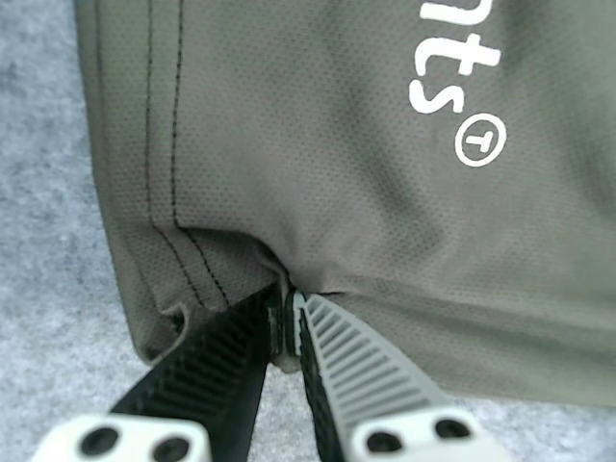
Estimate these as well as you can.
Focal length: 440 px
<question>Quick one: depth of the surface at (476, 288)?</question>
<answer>About 0.137 m.</answer>
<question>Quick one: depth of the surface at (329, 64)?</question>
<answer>About 0.110 m.</answer>
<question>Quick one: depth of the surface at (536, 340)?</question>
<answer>About 0.149 m.</answer>
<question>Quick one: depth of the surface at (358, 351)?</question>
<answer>About 0.096 m.</answer>
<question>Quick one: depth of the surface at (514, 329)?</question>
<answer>About 0.146 m.</answer>
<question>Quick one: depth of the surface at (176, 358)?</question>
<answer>About 0.094 m.</answer>
